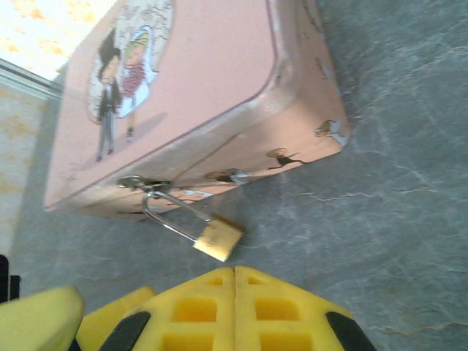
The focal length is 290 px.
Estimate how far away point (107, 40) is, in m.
0.245
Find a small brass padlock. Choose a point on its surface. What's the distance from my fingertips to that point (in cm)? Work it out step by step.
Where the fingertips would meet: at (238, 280), depth ≈ 9.3 cm
Small brass padlock: at (221, 234), depth ≈ 20.0 cm
Forward = object depth − fingertip depth = 20.0 − 9.3 = 10.7 cm
Right of the fingertips ≈ -1.1 cm
Down from the fingertips ≈ 0.8 cm
Total distance = √(forward² + right² + down²) = √(10.7² + (-1.1)² + 0.8²) = 10.8 cm
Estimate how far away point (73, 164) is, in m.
0.227
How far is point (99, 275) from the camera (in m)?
0.322
